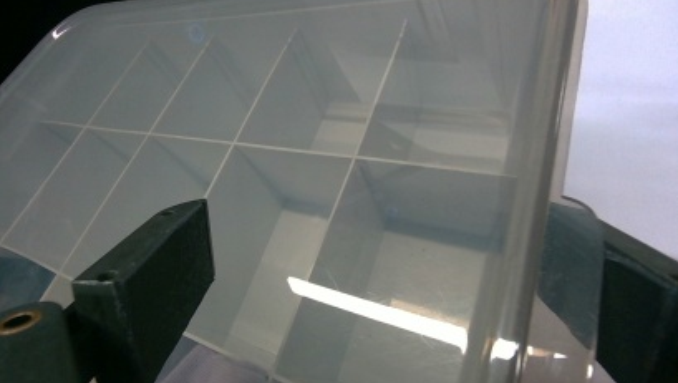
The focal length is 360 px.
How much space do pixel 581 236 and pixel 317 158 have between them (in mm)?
99

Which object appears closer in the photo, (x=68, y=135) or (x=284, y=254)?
(x=284, y=254)

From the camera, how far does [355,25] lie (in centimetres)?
17.6

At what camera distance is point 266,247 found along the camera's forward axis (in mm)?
192

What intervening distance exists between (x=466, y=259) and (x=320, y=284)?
6.7 centimetres

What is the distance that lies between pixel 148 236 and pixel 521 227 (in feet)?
0.251

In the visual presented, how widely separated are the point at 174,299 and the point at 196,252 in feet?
0.042

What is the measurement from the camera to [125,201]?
184 mm

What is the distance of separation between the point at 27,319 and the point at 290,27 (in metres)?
0.173

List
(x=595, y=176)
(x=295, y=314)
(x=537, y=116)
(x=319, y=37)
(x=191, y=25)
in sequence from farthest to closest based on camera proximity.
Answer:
(x=191, y=25) > (x=319, y=37) > (x=595, y=176) > (x=295, y=314) > (x=537, y=116)

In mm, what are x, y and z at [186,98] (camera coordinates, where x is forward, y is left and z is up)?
(205, 87, 53)

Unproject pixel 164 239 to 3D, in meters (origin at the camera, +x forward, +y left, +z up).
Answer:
(0.075, 0.036, -0.010)

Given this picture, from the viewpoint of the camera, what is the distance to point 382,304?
6.11 inches

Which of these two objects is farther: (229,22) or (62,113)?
(62,113)

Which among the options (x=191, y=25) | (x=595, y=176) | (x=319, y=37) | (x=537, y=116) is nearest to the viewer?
(x=537, y=116)

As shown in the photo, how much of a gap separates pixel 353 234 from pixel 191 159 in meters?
0.107

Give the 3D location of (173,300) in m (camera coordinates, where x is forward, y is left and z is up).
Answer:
(0.077, 0.036, -0.024)

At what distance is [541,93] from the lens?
0.312ft

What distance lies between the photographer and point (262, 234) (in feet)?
0.617

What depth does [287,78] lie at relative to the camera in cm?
19.0

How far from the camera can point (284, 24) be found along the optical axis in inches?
7.56

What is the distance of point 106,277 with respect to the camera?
0.064 meters

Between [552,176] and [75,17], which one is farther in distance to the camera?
[75,17]
